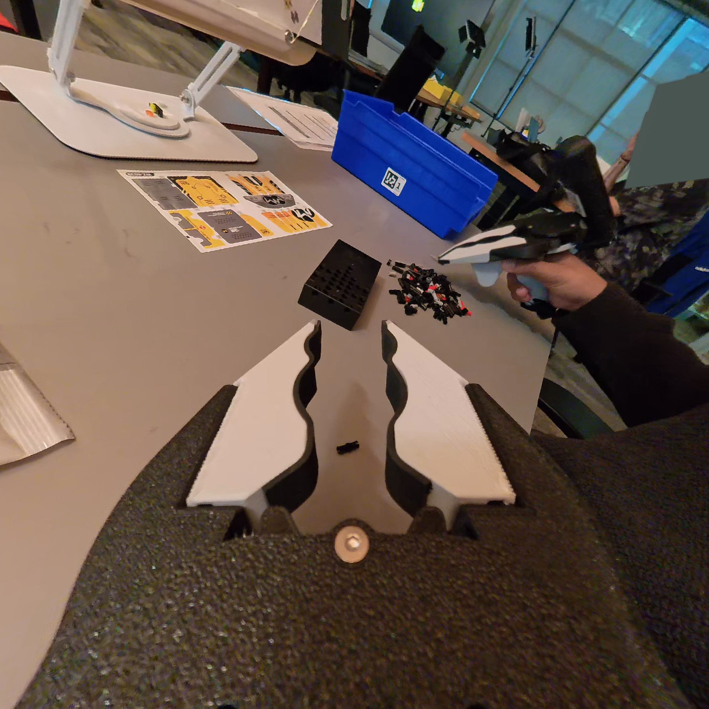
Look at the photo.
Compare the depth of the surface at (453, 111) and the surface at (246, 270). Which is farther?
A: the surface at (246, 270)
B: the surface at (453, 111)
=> B: the surface at (453, 111)
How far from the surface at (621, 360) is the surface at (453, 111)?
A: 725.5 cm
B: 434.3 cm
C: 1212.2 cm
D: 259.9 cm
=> B: 434.3 cm
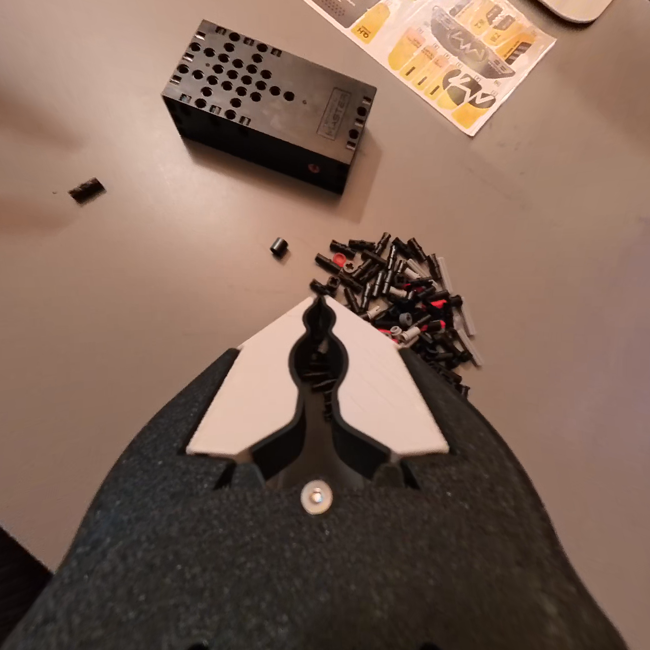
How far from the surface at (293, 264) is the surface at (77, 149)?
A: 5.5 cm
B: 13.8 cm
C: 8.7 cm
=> B: 13.8 cm
